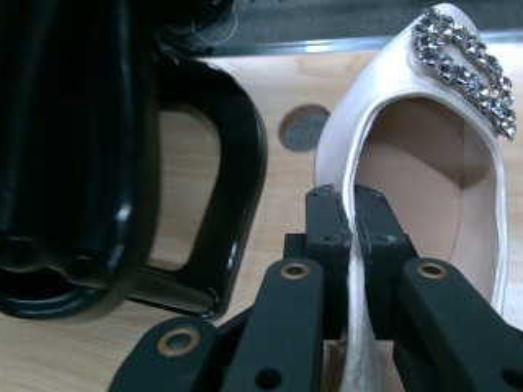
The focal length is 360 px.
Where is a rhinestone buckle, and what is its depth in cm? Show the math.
Pixel: (437, 33)
Endpoints: (456, 88), (488, 54)
Apparent size = sqrt((488 - 456)**2 + (88 - 54)**2) = 47 px
Real size ~ 1.8 cm
Depth = focal length * real size / apparent size = 360 * 1.8 / 47 = 13.8 cm
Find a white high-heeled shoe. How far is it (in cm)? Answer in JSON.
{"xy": [420, 116], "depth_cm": 15.9}
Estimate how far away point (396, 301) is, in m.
0.08
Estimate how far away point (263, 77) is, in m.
0.35
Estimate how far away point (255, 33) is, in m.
1.39
